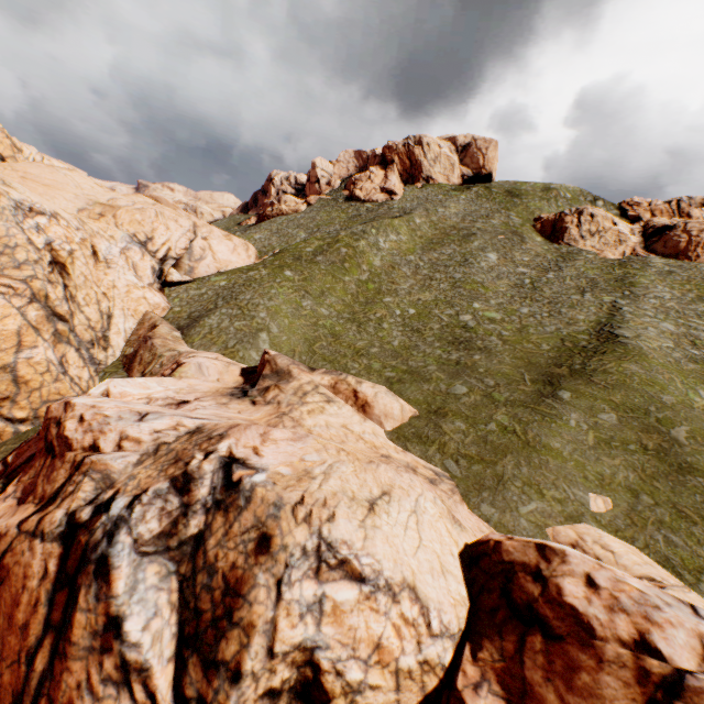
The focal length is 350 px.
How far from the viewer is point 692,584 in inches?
502

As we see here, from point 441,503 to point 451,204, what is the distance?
67553 mm

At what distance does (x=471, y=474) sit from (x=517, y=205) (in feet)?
217

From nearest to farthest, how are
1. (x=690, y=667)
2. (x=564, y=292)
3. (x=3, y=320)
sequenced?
(x=690, y=667)
(x=3, y=320)
(x=564, y=292)

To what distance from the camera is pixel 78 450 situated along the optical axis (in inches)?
512

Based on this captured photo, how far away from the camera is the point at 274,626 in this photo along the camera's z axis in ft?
27.4

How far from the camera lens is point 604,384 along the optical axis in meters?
23.5

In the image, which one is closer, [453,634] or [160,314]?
[453,634]

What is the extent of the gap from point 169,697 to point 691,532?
19264mm

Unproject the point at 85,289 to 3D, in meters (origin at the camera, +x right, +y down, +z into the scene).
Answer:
(-20.01, -4.66, 26.41)

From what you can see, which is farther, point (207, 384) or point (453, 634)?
point (207, 384)

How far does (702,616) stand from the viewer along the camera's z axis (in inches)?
322

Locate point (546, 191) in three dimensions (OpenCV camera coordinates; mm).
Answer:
(39402, -32482, 71438)

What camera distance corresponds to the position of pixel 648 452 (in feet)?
60.6

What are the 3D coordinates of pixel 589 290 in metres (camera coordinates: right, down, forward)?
(25.86, -6.66, 38.41)

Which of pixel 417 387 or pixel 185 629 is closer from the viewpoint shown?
pixel 185 629

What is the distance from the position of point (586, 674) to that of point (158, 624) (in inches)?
399

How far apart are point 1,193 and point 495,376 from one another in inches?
1347

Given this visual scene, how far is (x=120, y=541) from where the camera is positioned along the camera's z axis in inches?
372

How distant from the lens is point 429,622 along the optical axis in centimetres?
933

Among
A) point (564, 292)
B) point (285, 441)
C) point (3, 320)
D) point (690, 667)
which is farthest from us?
point (564, 292)

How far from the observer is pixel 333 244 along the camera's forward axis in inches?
1858

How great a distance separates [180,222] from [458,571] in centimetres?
4181
